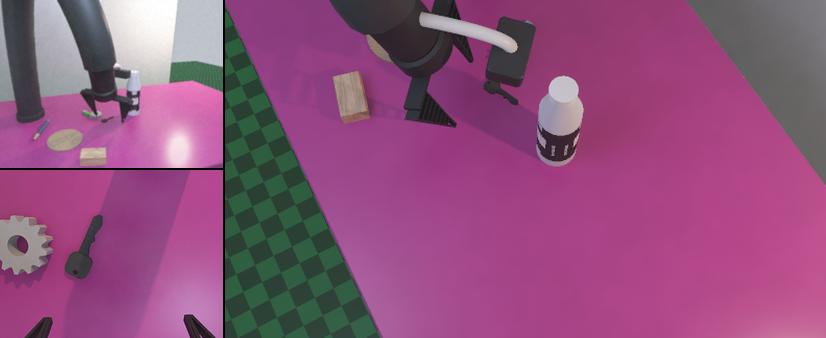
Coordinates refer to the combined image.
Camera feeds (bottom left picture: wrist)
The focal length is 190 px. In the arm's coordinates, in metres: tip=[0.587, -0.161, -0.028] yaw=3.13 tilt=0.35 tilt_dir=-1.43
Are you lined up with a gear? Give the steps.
Gear: pixel (33, 239)
Spot straight below the gripper: (120, 298)
Gap right in the image ≈ -0.060 m
Gap up in the image ≈ 0.047 m
Image right, in the arm's axes = (cos(yaw), sin(yaw)) = (cos(3.13), sin(3.13)) = (-1.000, 0.012)
Image up, in the arm's axes = (-sin(yaw), cos(yaw)) = (-0.012, -1.000)
Move = gap right × image right + gap up × image up = -0.060 × (-1.000, 0.012) + 0.047 × (-0.012, -1.000) = (0.059, -0.048) m
New position = tip + move = (0.587, -0.161) + (0.059, -0.048) = (0.646, -0.209) m
Distance to move = √(0.059² + (-0.048)²) = 0.076 m
Lined up (within 0.02 m)? 0.076 ≥ 0.02, so no
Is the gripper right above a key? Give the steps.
Key: pixel (82, 255)
Spot straight below the gripper: (120, 298)
Gap right in the image ≈ -0.027 m
Gap up in the image ≈ 0.035 m
Image right, in the arm's axes = (cos(yaw), sin(yaw)) = (cos(3.13), sin(3.13)) = (-1.000, 0.012)
Image up, in the arm's axes = (-sin(yaw), cos(yaw)) = (-0.012, -1.000)
Move = gap right × image right + gap up × image up = -0.027 × (-1.000, 0.012) + 0.035 × (-0.012, -1.000) = (0.027, -0.035) m
New position = tip + move = (0.587, -0.161) + (0.027, -0.035) = (0.614, -0.196) m
Distance to move = √(0.027² + (-0.035)²) = 0.044 m
Lined up (within 0.02 m)? 0.044 ≥ 0.02, so no
